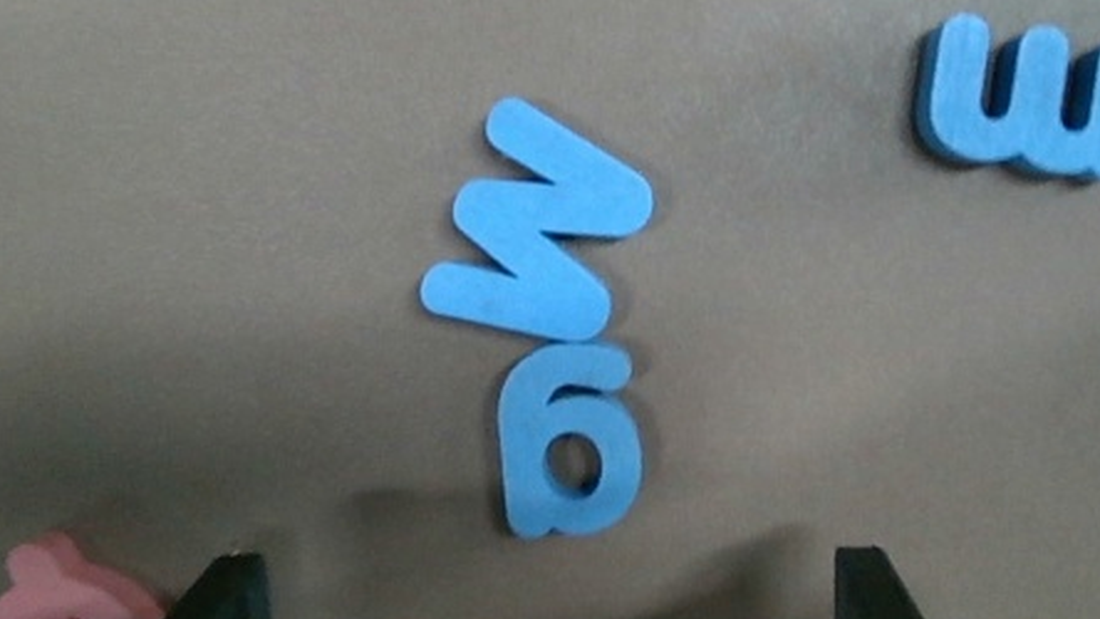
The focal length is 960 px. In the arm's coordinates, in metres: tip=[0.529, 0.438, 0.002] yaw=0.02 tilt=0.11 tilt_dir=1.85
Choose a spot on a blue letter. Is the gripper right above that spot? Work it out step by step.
Blue letter: at (543, 409)
Where the gripper would land: (557, 549)
Gap right in the picture: about -0.001 m
Gap up in the picture: about 0.026 m
Picture right, in the arm's axes = (cos(yaw), sin(yaw)) = (cos(0.02), sin(0.02)) = (1.000, 0.020)
Picture up, in the arm's axes = (-sin(yaw), cos(yaw)) = (-0.020, 1.000)
Move = gap right * picture right + gap up * picture up = -0.001 * (1.000, 0.020) + 0.026 * (-0.020, 1.000) = (-0.002, 0.026) m
Goal = tip + move = (0.529, 0.438) + (-0.002, 0.026) = (0.527, 0.464) m
Distance to move = sqrt((-0.002)^2 + 0.026^2) = 0.026 m
Lined up (within 0.02 m)? 0.026 >= 0.02, so no
